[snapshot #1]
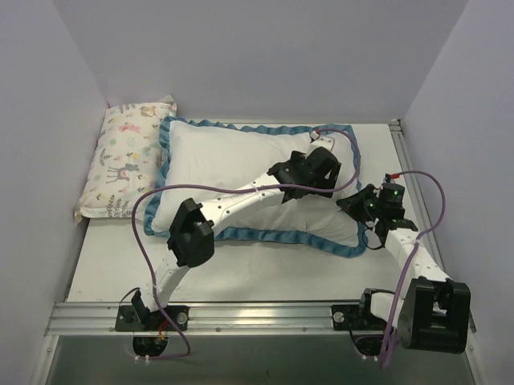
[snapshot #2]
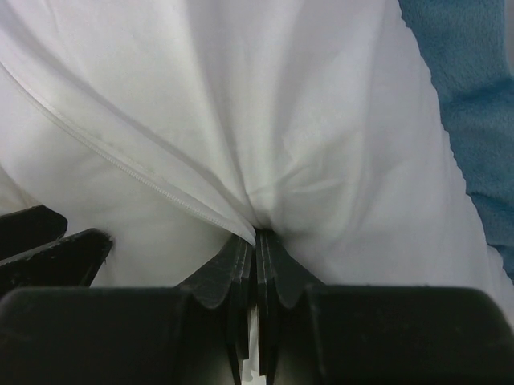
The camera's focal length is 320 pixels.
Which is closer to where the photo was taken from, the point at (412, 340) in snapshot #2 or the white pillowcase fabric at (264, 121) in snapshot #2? the point at (412, 340) in snapshot #2
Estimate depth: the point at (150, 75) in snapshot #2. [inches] ~4.3 inches
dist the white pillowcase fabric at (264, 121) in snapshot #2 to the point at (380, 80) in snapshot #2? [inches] ~1.7 inches
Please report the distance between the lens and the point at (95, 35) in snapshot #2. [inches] ~4.2 inches
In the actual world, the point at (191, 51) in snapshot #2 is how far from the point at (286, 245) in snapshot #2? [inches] ~3.2 inches
